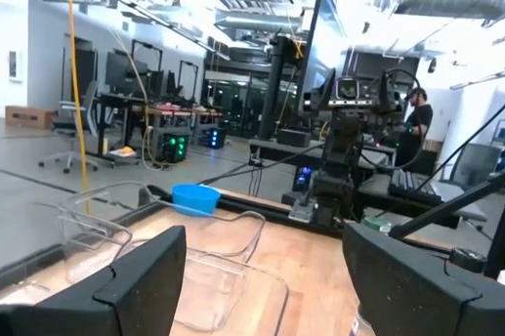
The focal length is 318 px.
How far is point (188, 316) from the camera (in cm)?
39.0
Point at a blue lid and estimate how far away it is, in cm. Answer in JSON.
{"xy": [194, 199], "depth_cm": 72.2}
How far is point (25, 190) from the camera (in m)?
2.951
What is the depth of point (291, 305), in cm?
44.8
